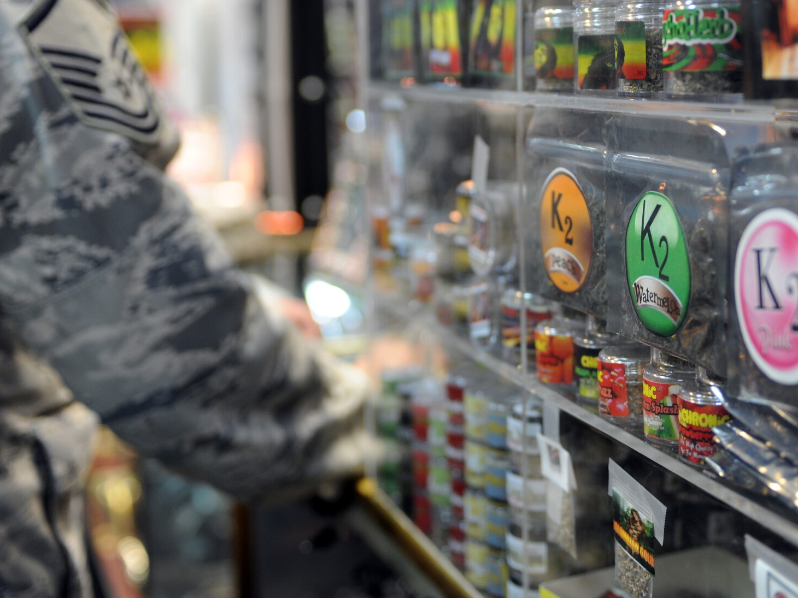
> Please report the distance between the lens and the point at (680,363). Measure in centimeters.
Roughly 74.7 cm.
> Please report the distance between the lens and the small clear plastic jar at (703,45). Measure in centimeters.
Roughly 70.0 cm.
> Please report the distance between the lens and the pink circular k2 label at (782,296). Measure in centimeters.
Roughly 66.4 cm.
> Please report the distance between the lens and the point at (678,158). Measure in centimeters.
Roughly 73.7 cm.
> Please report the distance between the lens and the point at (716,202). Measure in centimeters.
Roughly 70.5 cm.
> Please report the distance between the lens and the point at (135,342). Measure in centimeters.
Roughly 96.4 cm.
